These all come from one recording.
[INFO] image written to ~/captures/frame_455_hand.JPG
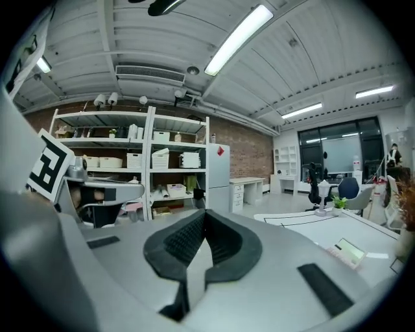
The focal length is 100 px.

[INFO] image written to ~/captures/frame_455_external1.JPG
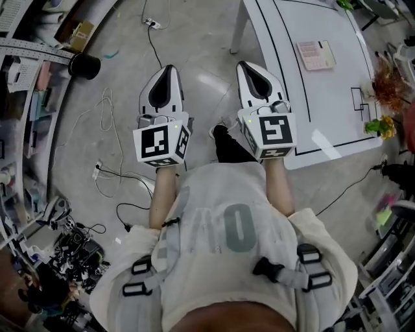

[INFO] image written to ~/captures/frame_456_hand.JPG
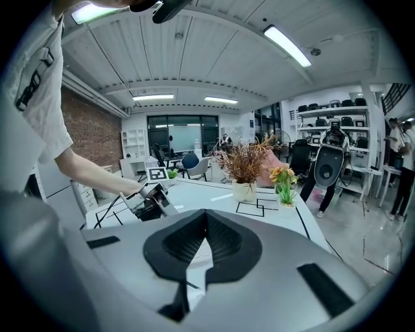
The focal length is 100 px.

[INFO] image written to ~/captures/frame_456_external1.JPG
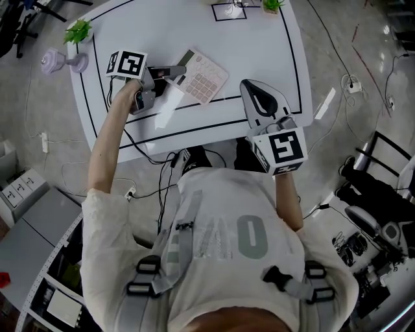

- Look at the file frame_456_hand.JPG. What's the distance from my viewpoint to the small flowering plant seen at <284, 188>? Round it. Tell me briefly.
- The depth of the small flowering plant seen at <284, 188> is 0.3 m.
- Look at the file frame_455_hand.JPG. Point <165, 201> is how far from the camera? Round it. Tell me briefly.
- In camera coordinates, point <165, 201> has a depth of 1.8 m.
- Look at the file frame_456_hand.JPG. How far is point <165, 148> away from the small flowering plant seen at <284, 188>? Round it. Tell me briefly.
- Point <165, 148> and the small flowering plant seen at <284, 188> are 4.5 m apart.
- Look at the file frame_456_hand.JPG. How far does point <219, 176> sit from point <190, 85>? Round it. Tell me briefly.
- Measured point to point, point <190, 85> and point <219, 176> are 2.7 m apart.
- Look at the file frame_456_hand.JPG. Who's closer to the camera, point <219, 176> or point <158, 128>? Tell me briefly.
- Between point <219, 176> and point <158, 128>, the one more in the foreground is point <219, 176>.
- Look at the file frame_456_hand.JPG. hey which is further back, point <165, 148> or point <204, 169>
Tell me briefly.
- Looking at point <165, 148> and point <204, 169>, the one further back is point <165, 148>.
